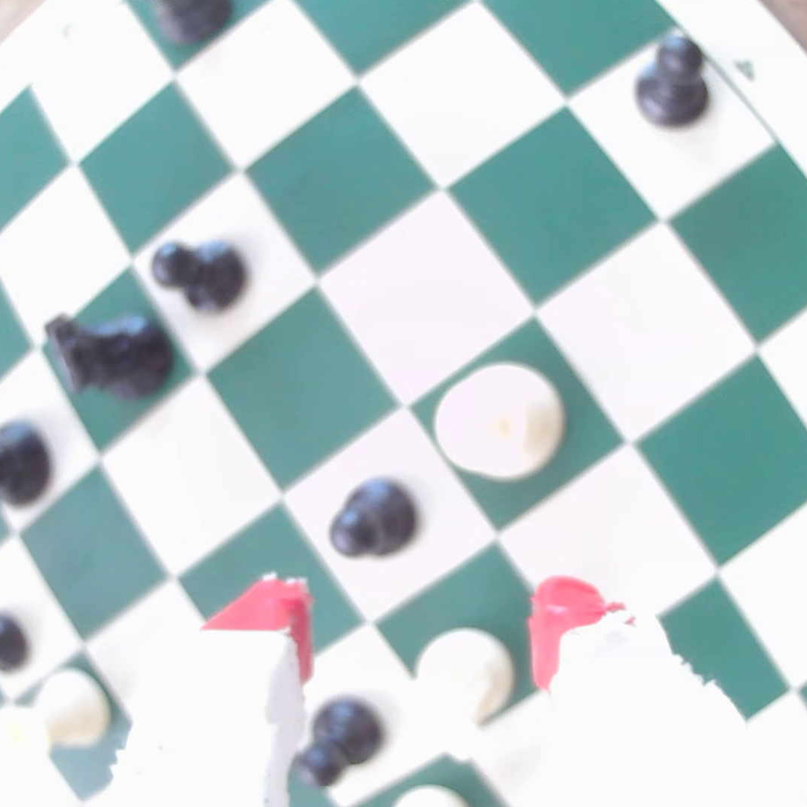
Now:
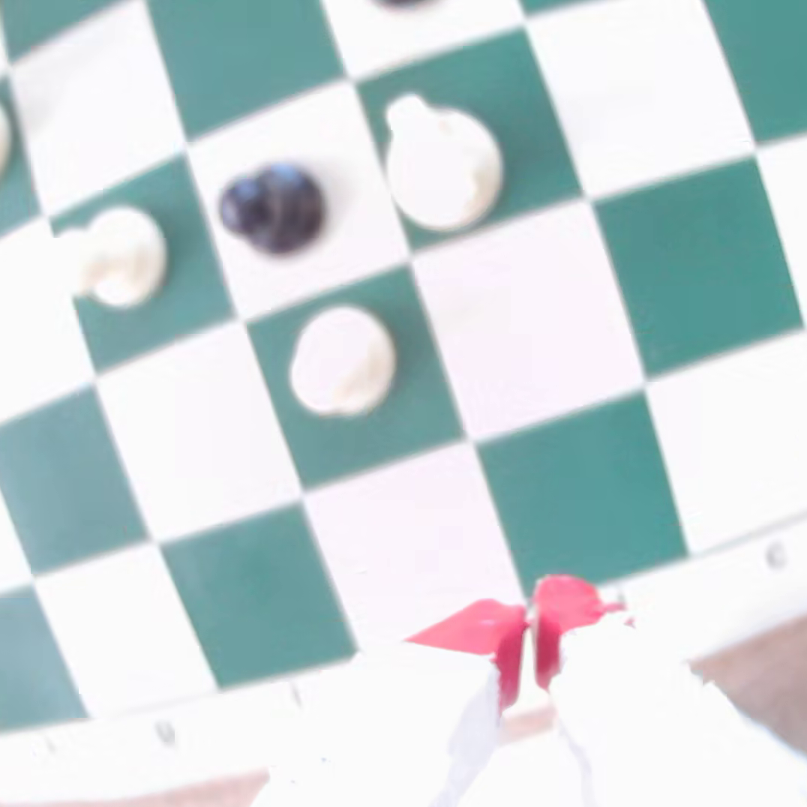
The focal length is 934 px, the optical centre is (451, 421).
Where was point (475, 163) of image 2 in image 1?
[495, 674]
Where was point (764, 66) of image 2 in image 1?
[712, 490]
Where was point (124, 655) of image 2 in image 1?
out of view
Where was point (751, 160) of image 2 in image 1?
[719, 577]
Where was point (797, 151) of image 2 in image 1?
[757, 553]
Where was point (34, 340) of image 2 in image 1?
out of view
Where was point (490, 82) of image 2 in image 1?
[488, 589]
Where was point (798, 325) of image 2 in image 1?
[789, 687]
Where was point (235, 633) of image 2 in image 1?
out of view
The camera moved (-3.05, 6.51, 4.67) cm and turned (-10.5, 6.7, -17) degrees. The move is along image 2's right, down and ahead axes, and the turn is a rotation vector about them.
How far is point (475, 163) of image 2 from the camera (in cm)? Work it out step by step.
Same point in image 1: (495, 674)
Lens distortion: too large to triangulate
Depth by eye ≈ 16.8 cm
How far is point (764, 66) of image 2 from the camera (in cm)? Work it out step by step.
Same point in image 1: (712, 490)
Lens distortion: too large to triangulate
Depth by eye ≈ 17.0 cm
